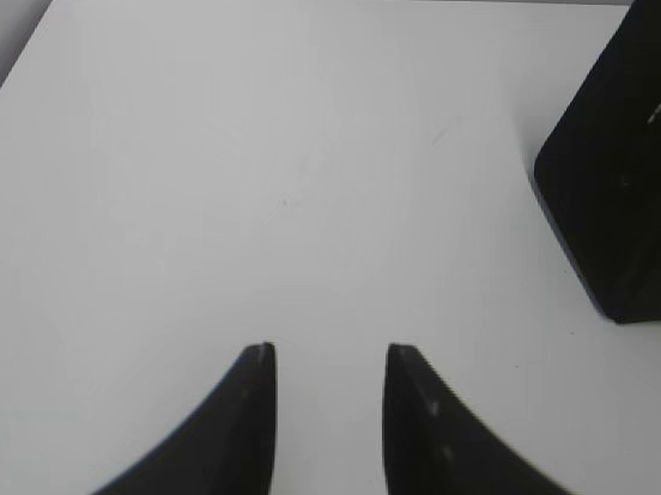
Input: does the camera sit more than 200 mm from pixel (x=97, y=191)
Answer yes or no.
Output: Yes
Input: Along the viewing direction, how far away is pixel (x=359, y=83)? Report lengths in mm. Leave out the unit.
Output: 592
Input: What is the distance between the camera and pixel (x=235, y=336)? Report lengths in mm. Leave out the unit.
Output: 394
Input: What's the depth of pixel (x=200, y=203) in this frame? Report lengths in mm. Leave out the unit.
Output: 468
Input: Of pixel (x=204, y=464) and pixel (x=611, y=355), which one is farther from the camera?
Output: pixel (x=611, y=355)
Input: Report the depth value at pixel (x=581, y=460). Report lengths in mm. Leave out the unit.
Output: 357
